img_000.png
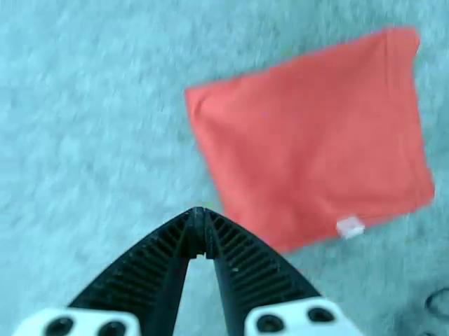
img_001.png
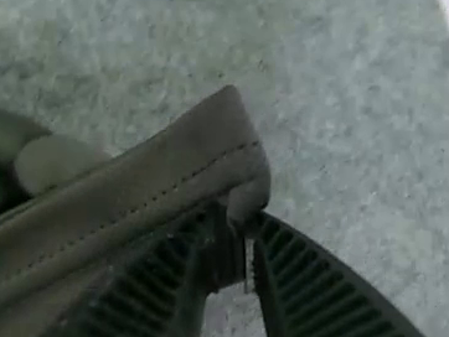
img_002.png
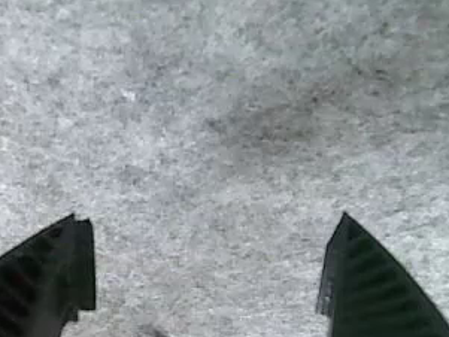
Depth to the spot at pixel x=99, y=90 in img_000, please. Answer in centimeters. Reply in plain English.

It's roughly 25.6 centimeters from the lens.

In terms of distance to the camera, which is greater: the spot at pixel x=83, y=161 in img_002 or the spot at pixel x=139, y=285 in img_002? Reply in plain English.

The farther one is the spot at pixel x=139, y=285 in img_002.

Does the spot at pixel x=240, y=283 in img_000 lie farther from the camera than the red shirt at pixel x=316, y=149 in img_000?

no

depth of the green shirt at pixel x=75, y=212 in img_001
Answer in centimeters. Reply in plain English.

Estimated at 14.9 centimeters.

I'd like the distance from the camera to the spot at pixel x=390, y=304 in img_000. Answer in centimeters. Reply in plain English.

Roughly 28.1 centimeters.

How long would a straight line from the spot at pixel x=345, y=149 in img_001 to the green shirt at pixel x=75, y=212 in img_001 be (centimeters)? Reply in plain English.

About 16.4 centimeters apart.

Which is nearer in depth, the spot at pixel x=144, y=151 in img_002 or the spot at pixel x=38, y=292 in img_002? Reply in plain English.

The spot at pixel x=38, y=292 in img_002 is in front.

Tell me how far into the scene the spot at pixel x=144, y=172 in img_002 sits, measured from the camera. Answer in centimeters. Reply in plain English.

About 15.3 centimeters from the camera.

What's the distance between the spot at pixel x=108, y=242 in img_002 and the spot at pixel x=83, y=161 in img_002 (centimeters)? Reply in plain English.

Approximately 2.6 centimeters.

